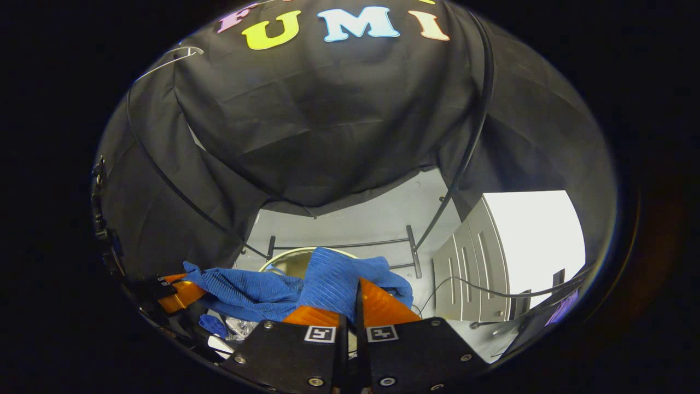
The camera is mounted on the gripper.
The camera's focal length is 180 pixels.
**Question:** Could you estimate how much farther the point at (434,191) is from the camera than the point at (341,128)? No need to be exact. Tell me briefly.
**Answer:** Something like 0.24 m.

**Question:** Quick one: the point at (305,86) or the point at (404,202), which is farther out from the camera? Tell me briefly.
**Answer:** It's the point at (404,202).

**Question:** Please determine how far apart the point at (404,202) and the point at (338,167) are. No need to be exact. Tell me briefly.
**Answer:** ~0.43 m

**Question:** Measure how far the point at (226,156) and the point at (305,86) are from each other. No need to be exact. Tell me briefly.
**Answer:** They're about 0.59 m apart.

